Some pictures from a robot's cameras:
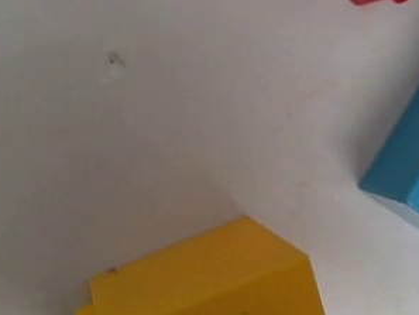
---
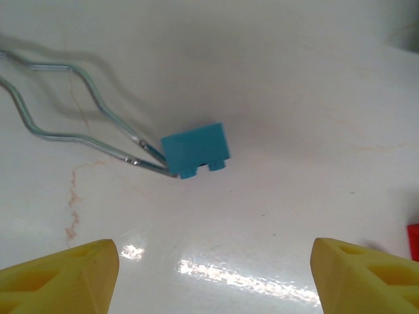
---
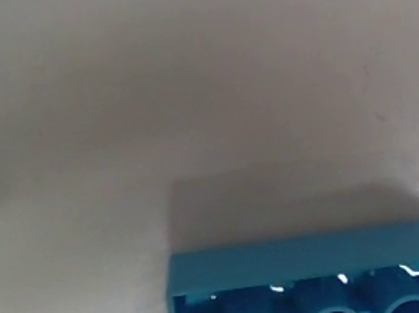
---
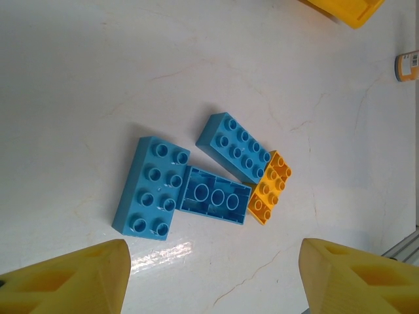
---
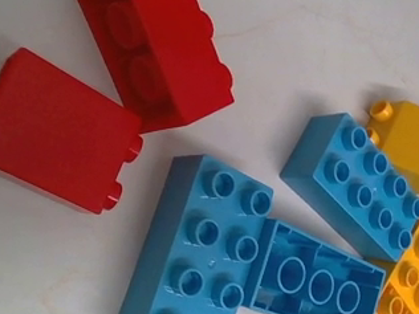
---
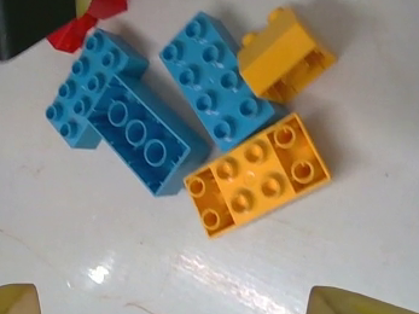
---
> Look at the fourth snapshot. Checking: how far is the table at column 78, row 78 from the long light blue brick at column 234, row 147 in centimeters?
11.8 cm
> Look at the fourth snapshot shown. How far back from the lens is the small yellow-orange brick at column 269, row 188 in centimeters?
23.2 cm
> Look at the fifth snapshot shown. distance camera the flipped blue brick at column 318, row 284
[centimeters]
19.1 cm
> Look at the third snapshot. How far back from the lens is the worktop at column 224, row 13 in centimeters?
12.6 cm
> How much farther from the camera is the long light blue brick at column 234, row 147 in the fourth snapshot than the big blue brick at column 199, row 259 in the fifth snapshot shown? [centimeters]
4.4 cm
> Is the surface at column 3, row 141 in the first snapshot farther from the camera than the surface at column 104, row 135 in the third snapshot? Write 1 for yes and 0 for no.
0
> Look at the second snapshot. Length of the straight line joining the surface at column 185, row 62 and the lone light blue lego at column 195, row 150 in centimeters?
6.0 cm
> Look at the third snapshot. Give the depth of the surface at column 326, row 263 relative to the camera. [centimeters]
11.7 cm
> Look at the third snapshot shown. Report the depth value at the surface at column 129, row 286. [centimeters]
13.8 cm
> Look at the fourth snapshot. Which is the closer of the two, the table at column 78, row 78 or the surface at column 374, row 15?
the table at column 78, row 78
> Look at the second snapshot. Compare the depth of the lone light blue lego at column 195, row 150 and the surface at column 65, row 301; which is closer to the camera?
the surface at column 65, row 301
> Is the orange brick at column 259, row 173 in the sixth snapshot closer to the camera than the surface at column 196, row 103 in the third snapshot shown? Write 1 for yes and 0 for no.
0
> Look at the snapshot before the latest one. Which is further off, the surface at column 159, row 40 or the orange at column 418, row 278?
the orange at column 418, row 278
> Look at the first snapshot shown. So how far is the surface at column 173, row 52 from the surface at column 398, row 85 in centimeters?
5.4 cm
